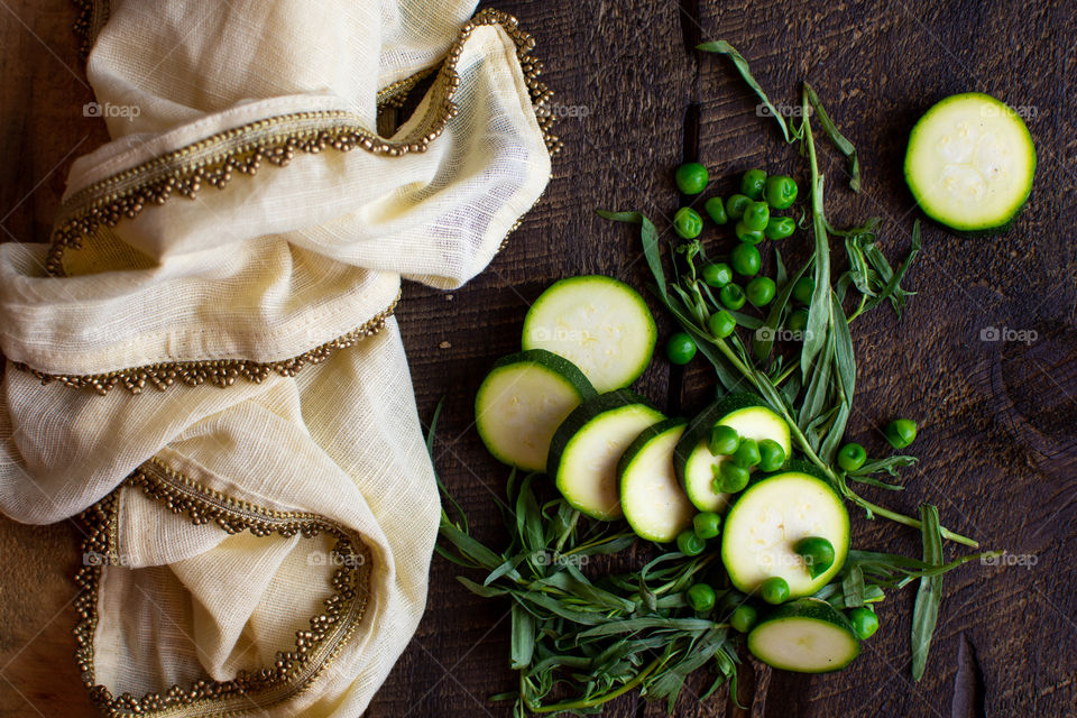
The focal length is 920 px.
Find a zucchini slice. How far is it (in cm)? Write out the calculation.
Position in the image: (970, 163)
Edges: (960, 94), (982, 233)
Apparent span = √((982 - 960)² + (233 - 94)²) = 141 px
True span ≈ 4.6 cm
Depth = focal length × true span / apparent span = 920 × 4.6 / 141 = 30.0 cm
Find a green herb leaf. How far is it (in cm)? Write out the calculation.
Position in the image: (926, 591)
Edges: (919, 679), (935, 506)
Apparent span = √((935 - 919)² + (679 - 506)²) = 174 px
True span ≈ 5.8 cm
Depth = focal length × true span / apparent span = 920 × 5.8 / 174 = 30.7 cm
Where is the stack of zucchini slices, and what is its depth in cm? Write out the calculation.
Position in the image: (671, 461)
Edges: (523, 333), (856, 640)
Apparent span = √((856 - 523)² + (640 - 333)²) = 453 px
True span ≈ 14.6 cm
Depth = focal length × true span / apparent span = 920 × 14.6 / 453 = 29.7 cm
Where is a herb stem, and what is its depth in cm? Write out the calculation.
Position in the image: (824, 463)
Edges: (711, 342), (978, 546)
Apparent span = √((978 - 711)² + (546 - 342)²) = 336 px
True span ≈ 11.0 cm
Depth = focal length × true span / apparent span = 920 × 11.0 / 336 = 30.1 cm
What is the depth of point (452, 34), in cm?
28.9
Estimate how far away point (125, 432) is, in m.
0.26
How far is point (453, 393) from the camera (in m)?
0.31
